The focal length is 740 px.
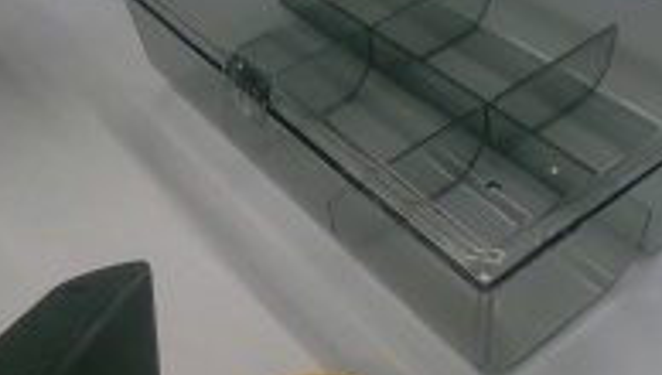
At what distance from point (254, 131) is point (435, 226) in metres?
0.082

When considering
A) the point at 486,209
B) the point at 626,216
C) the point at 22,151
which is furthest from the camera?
the point at 22,151

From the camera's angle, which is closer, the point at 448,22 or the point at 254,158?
the point at 254,158

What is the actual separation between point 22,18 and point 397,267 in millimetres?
242

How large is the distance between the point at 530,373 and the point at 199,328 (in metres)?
0.093

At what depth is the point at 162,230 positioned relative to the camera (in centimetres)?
24.3

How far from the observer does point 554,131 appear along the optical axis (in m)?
0.251

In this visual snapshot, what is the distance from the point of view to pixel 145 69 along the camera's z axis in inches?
12.19

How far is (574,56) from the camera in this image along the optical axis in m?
0.248

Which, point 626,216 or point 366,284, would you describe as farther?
point 366,284

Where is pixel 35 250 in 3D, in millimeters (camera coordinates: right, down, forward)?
(-95, 21, 242)

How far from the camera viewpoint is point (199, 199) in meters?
0.251

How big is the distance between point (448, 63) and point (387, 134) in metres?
0.047

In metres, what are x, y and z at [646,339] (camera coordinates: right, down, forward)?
(0.085, 0.041, 0.193)

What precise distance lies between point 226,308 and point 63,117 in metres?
0.122

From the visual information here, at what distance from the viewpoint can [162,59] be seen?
27.3 cm

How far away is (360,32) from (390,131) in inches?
1.51

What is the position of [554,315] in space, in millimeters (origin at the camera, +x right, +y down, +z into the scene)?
(58, 33, 188)

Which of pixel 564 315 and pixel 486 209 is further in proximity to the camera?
pixel 486 209

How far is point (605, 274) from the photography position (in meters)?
0.196

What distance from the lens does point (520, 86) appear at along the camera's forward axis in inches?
9.27

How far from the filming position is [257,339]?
20.8 centimetres

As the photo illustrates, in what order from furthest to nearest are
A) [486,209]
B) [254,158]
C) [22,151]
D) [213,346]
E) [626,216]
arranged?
1. [22,151]
2. [254,158]
3. [486,209]
4. [213,346]
5. [626,216]
